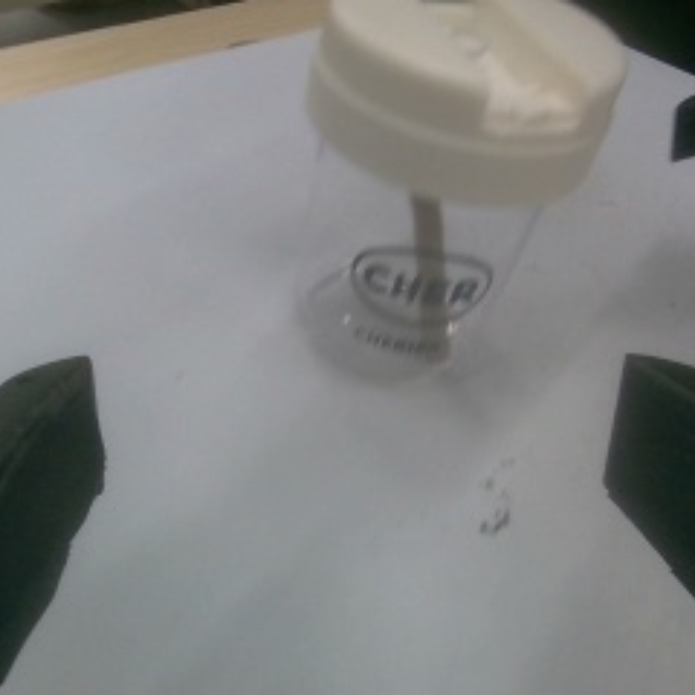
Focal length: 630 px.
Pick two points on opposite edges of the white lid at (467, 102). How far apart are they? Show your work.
True size ≈ 7.5 cm
Edge pixels: (308, 102), (612, 102)
Apparent size = 612 - 308 = 304 px
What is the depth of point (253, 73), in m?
0.375
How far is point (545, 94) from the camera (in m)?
0.142
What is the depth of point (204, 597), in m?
0.171
